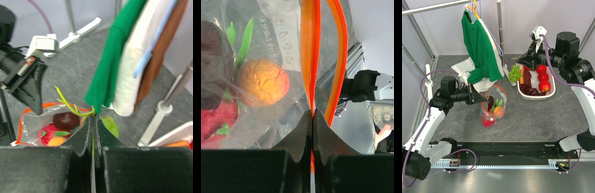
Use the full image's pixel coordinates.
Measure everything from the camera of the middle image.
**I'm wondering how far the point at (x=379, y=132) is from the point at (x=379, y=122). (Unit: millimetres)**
199 mm

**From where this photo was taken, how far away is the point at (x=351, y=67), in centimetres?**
75.4 cm

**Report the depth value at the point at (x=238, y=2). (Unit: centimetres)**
35.1 cm

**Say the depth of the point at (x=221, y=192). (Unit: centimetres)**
3.1 cm

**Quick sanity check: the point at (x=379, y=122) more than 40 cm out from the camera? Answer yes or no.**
Yes

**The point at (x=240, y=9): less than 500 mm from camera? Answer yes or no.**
Yes

